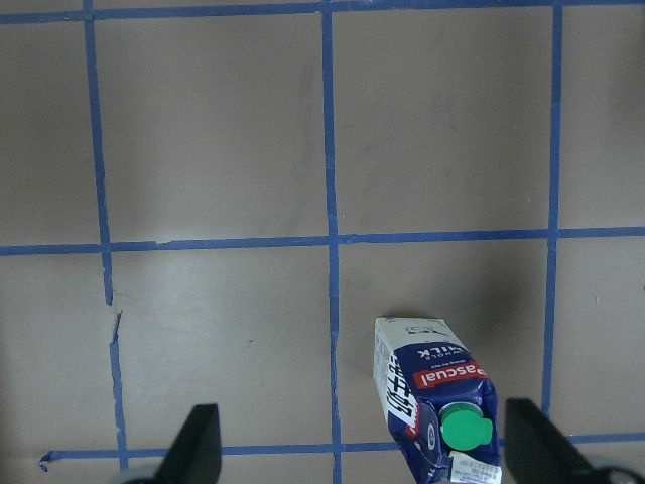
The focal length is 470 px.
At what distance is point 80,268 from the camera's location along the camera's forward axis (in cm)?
50.7

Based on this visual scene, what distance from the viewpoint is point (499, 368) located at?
525 mm

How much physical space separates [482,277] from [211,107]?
341mm

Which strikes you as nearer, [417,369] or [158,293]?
[417,369]

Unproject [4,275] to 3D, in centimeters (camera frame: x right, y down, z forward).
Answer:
(-34.8, 3.7, 50.7)

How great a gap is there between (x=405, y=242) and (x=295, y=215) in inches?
4.80

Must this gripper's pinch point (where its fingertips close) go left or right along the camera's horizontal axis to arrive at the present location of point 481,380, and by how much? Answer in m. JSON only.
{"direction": "right", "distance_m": 0.104}

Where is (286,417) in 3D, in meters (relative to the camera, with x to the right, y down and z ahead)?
(-0.043, 0.199, 0.531)

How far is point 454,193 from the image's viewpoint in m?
0.499

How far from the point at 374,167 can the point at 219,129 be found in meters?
0.167

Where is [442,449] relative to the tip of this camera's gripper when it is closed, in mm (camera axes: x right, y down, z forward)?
(72, 89, 172)

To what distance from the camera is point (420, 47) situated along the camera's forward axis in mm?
480

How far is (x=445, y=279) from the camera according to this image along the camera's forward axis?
51.1 cm

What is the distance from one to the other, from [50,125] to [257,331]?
30.6 cm

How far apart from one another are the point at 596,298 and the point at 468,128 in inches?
9.29

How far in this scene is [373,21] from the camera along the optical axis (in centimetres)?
47.6

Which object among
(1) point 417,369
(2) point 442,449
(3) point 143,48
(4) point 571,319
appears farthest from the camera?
(4) point 571,319

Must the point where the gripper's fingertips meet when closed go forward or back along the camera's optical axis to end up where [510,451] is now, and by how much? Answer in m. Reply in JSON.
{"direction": "back", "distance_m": 0.019}

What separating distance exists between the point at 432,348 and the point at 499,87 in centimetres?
28.0

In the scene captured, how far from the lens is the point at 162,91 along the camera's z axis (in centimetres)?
48.3

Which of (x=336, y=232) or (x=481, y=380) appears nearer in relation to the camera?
(x=481, y=380)

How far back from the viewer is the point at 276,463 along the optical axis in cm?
53.8

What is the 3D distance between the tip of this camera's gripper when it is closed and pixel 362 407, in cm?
39.3

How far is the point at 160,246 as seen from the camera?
0.504 m

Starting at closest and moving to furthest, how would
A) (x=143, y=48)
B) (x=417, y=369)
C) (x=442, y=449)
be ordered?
(x=442, y=449) < (x=417, y=369) < (x=143, y=48)

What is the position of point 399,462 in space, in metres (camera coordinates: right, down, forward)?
(0.086, 0.253, 0.538)

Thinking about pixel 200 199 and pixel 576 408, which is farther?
pixel 576 408
